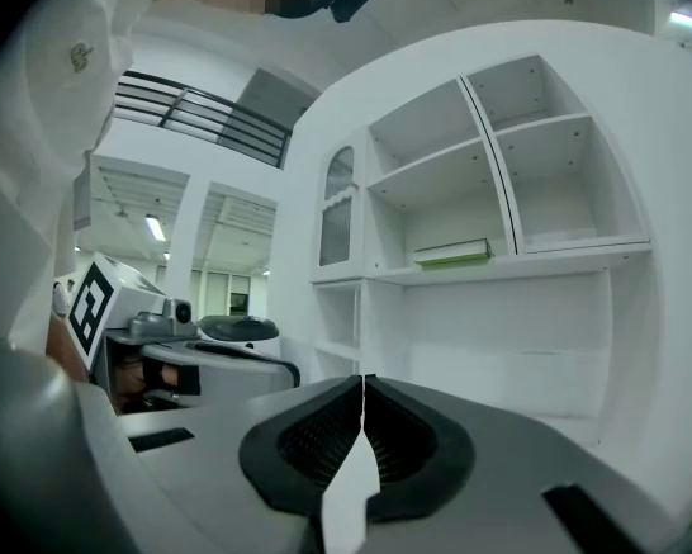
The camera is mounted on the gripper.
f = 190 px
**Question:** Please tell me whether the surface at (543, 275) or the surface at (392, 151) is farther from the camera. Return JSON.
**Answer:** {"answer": "surface at (392, 151)"}

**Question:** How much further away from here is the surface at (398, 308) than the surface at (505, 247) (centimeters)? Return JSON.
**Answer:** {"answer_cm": 21.9}

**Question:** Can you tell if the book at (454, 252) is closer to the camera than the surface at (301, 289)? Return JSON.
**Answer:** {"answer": true}

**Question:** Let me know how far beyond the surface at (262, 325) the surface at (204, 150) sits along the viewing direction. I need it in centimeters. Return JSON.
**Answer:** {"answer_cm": 46.4}

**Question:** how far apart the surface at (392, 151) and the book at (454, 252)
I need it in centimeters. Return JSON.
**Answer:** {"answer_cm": 66.5}

